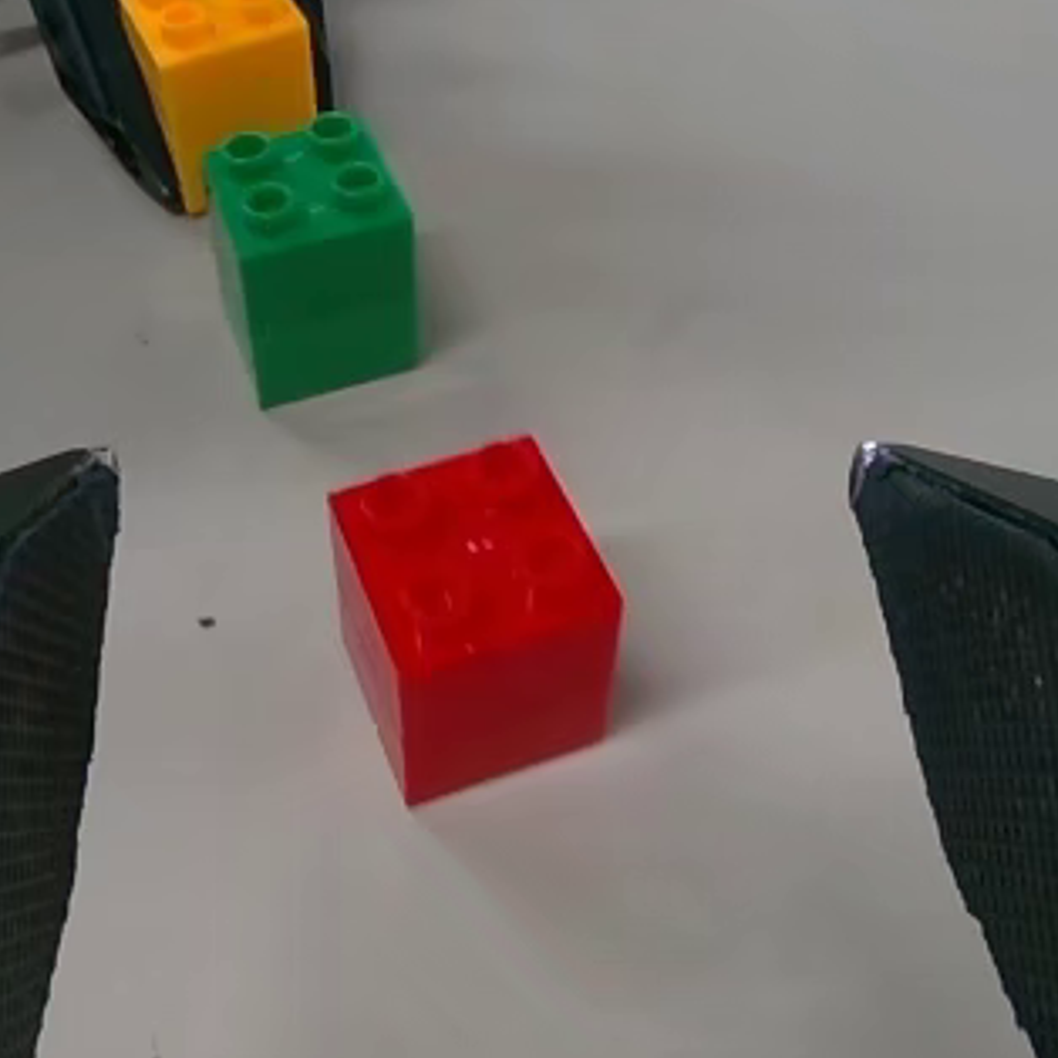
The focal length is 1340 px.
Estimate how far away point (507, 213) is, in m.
0.275
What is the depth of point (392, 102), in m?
0.303
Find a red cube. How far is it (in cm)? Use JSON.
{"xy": [480, 591], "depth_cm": 16.8}
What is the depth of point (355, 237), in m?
0.218
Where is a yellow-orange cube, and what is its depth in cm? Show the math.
Location: (217, 28)
Endpoints: (152, 97), (312, 44)
Apparent span = sqrt((312 - 152)**2 + (97 - 44)**2) = 169 px
Physical span ~ 3.1 cm
Depth = focal length * physical span / apparent span = 1340 * 3.1 / 169 = 24.6 cm
